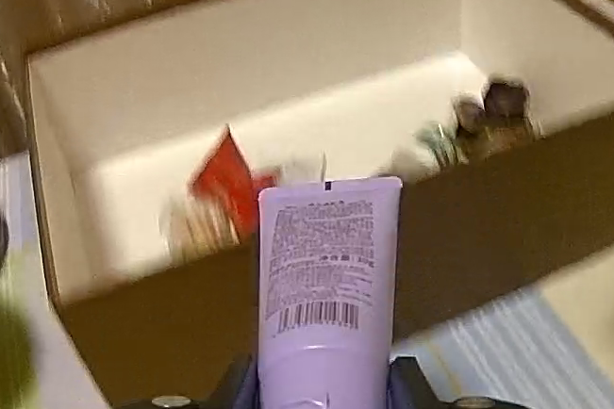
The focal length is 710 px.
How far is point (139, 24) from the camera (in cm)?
45.6
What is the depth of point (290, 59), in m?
0.523
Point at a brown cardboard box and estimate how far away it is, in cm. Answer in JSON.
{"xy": [338, 57], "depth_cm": 54.0}
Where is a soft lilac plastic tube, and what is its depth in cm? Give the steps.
Location: (338, 333)
Opposite edges: (258, 338), (390, 340)
Size in pixels = sqrt((390 - 258)^2 + (340 - 338)^2) = 132 px
Physical size ≈ 2.8 cm
Depth = focal length * physical size / size in pixels = 710 * 2.8 / 132 = 15.1 cm
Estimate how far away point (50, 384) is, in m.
0.373
